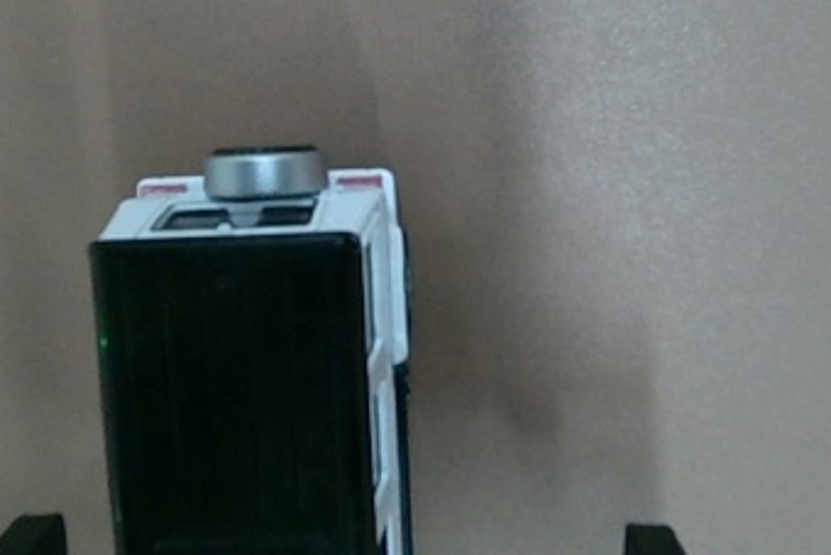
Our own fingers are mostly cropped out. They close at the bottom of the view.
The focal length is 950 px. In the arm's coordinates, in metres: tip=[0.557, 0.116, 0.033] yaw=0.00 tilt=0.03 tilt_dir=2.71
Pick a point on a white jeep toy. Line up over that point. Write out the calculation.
White jeep toy: pixel (257, 468)
Spot straight below the gripper: (354, 546)
Error right in the image: about -0.012 m
Error up in the image: about 0.024 m
Image right, in the arm's axes = (cos(yaw), sin(yaw)) = (cos(0.00), sin(0.00)) = (1.000, 0.000)
Image up, in the arm's axes = (-sin(yaw), cos(yaw)) = (0.000, 1.000)
Move = error right * image right + error up * image up = -0.012 * (1.000, 0.000) + 0.024 * (0.000, 1.000) = (-0.012, 0.024) m
New position = tip + move = (0.557, 0.116) + (-0.012, 0.024) = (0.545, 0.140) m
Distance to move = sqrt((-0.012)^2 + 0.024^2) = 0.027 m
Already lined up (within 0.02 m)? 0.027 >= 0.02, so no
